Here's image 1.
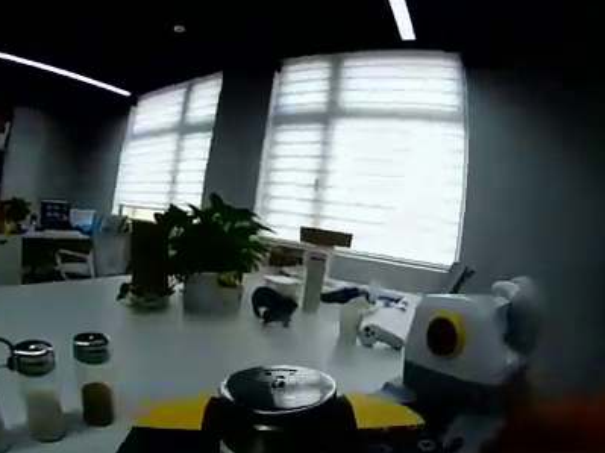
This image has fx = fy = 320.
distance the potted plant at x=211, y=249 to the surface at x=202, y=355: 39.3 centimeters
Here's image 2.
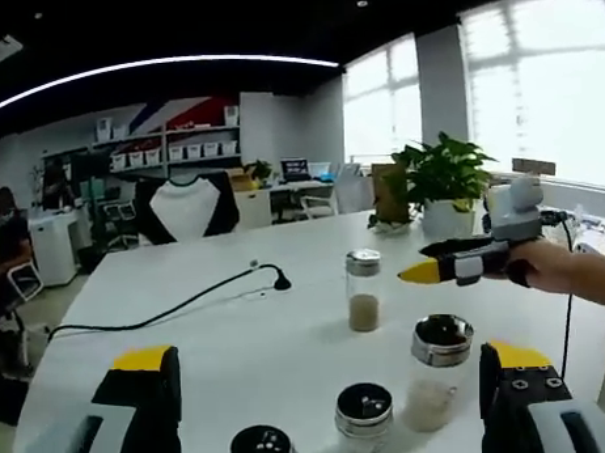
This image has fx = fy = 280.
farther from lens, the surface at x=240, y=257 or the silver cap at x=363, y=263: the surface at x=240, y=257
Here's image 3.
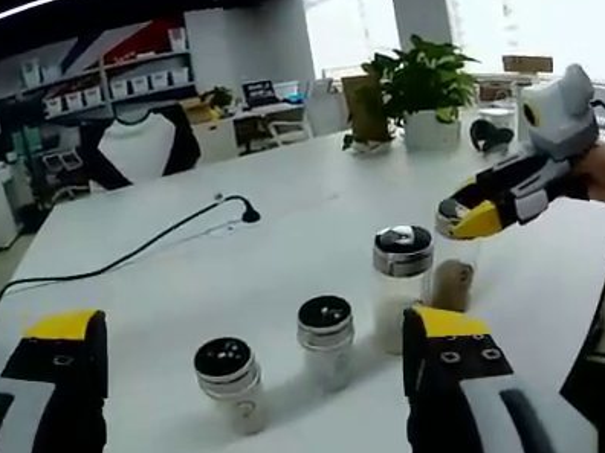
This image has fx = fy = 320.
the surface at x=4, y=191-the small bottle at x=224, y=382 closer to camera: the small bottle at x=224, y=382
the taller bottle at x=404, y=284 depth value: 26.4 centimeters
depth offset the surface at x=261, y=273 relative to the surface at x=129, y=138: -60.2 centimeters
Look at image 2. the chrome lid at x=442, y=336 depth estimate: 19.3 centimeters
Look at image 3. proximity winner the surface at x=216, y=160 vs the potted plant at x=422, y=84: the potted plant at x=422, y=84
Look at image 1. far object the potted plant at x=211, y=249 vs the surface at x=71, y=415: the potted plant at x=211, y=249
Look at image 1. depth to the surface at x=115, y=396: 38.2 centimeters
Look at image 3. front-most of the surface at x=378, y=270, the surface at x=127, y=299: the surface at x=378, y=270
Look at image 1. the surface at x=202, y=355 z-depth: 61.7 centimeters
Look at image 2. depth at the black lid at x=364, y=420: 15.8 centimeters
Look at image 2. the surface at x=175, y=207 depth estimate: 109.8 centimeters
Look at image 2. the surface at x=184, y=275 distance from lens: 67.9 centimeters
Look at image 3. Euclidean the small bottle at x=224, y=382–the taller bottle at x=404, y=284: 16.1 centimeters
